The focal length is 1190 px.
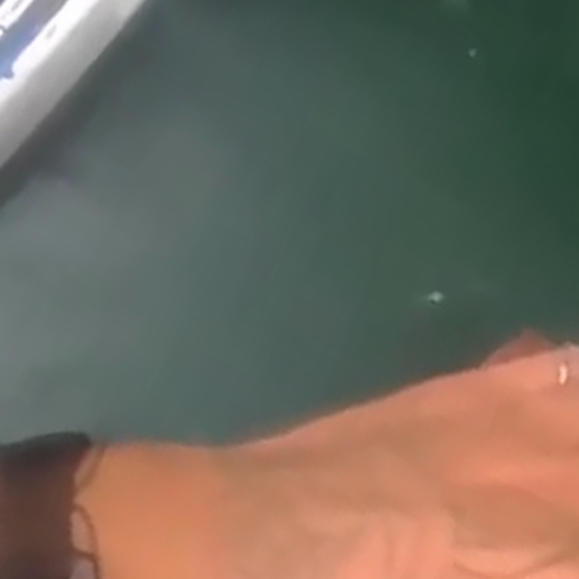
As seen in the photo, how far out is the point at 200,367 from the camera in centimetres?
39.6

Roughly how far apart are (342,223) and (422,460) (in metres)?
0.119

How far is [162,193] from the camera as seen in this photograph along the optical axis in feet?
1.323

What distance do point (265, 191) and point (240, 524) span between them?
5.54 inches

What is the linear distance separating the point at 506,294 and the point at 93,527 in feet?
0.552

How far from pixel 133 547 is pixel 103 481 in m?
0.020

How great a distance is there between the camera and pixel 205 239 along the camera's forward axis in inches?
15.88

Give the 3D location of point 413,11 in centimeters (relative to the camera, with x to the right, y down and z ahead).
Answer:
(4.4, -10.0, 42.4)

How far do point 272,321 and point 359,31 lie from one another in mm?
108

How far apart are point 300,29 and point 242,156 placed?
0.051 metres

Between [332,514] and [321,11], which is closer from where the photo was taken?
[332,514]

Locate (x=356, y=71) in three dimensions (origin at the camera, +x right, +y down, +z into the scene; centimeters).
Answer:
(2.4, -7.7, 41.6)

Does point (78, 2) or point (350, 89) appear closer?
point (78, 2)

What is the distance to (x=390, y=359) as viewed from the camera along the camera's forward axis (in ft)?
1.300

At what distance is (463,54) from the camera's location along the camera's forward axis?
42.2 centimetres

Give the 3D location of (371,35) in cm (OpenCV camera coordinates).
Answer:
(2.9, -9.0, 41.9)

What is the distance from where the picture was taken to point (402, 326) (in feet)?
1.308

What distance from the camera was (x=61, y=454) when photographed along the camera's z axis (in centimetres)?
31.4

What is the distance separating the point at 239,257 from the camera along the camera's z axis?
15.88 inches

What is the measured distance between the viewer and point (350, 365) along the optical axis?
397 millimetres

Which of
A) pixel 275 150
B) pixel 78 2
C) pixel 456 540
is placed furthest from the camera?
pixel 275 150

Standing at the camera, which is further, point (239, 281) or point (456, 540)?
point (239, 281)

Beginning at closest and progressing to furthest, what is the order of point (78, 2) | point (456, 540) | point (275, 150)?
point (456, 540) < point (78, 2) < point (275, 150)
